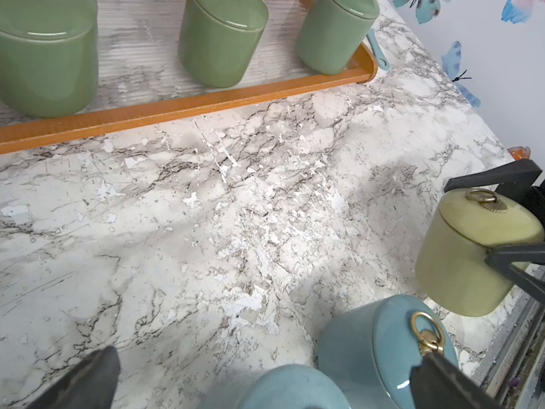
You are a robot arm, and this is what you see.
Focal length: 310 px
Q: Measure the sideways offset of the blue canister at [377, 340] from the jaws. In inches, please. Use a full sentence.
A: The sideways correction needed to align the end effector with the blue canister at [377, 340] is 2.9 in to the right.
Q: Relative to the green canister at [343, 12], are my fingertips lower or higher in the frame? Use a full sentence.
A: The fingertips are lower in the frame.
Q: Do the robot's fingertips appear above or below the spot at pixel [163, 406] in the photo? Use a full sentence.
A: In the photo, the robot's fingertips are above the spot at pixel [163, 406].
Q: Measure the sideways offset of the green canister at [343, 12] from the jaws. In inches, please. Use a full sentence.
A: The sideways correction needed to align the end effector with the green canister at [343, 12] is 3.6 in to the right.
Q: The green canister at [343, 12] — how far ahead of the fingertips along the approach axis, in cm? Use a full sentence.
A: The remaining forward travel before the fingers are even with the green canister at [343, 12] is 33.9 cm.
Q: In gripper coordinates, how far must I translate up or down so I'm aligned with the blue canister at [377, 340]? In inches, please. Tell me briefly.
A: Go 3.5 in down.
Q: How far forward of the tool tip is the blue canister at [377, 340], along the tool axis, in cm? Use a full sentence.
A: Ignoring sideways offset, the blue canister at [377, 340] is ahead of the fingertips along the gripper's axis by 7.7 cm.
